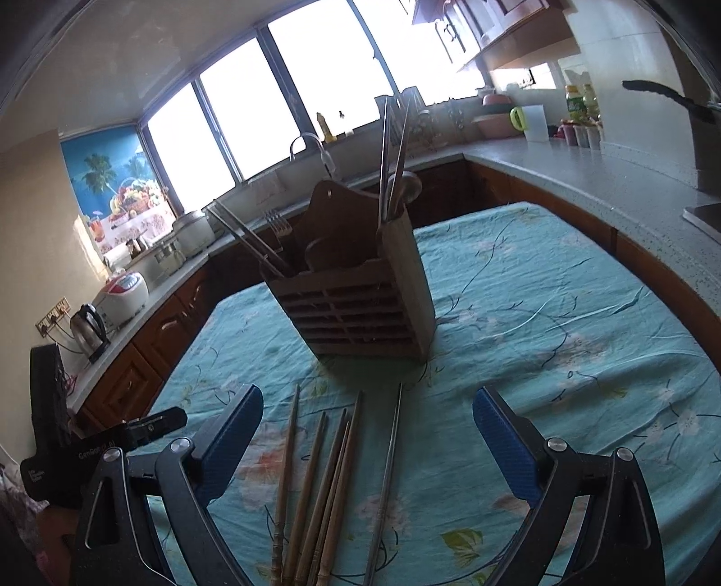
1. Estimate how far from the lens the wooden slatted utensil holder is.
About 25.4 cm
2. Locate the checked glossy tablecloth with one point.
The camera can't see the checked glossy tablecloth from here.
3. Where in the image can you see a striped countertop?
I'd need a view that shows the striped countertop, and this one doesn't.
